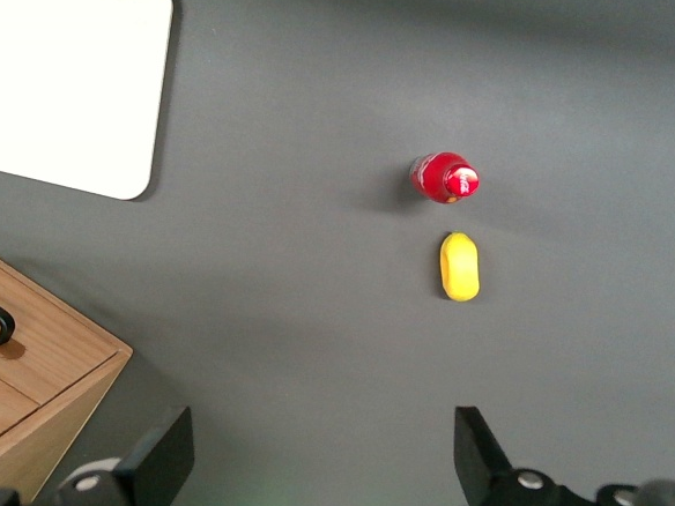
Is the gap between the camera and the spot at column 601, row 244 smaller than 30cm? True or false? false
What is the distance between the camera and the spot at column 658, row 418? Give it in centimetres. 59.3cm
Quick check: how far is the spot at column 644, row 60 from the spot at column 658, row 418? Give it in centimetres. 46.8cm
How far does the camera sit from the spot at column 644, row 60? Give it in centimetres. 51.1cm
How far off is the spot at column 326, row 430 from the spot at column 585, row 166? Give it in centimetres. 48.1cm
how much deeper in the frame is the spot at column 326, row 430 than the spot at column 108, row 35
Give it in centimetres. 8.7cm
